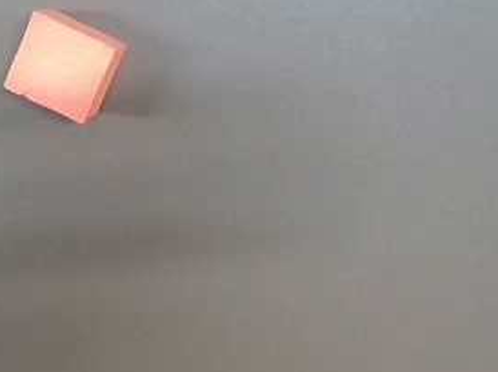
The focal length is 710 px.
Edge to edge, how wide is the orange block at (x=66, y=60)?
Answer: Best guess: 2.6 in.
